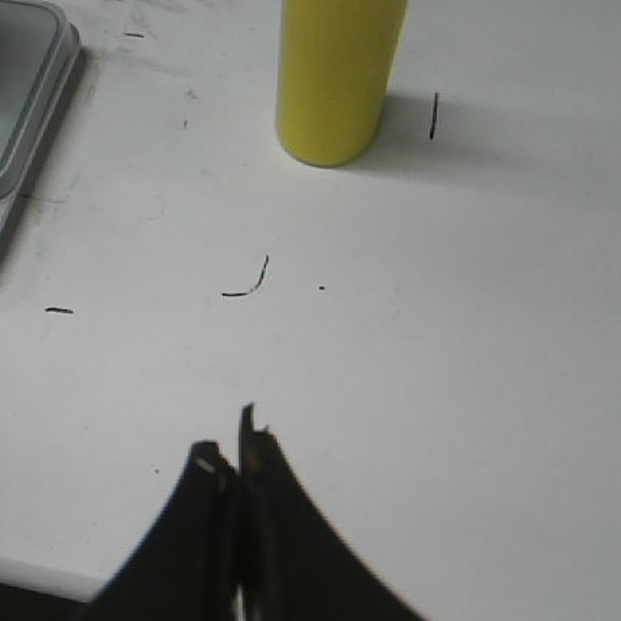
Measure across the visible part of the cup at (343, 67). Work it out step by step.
Actual size ≈ 5.7 cm
Edges: (279, 63), (389, 70)
Apparent size = √((389 − 279)² + (70 − 63)²) = 110 px
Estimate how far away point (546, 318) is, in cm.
38.8
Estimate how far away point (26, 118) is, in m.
0.416
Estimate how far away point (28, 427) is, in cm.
36.8
